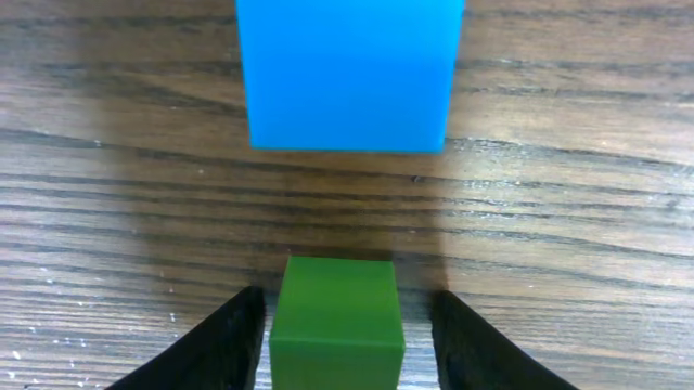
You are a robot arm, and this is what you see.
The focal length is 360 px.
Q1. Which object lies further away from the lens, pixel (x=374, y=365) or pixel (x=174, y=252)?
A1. pixel (x=174, y=252)

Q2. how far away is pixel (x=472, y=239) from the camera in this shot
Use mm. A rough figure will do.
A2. 87

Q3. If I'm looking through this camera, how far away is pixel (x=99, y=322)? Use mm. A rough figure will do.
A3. 102

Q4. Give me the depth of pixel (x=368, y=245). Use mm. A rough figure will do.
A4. 88

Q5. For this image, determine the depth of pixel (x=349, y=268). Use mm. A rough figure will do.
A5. 87

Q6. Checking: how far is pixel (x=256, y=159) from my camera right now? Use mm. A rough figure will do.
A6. 78

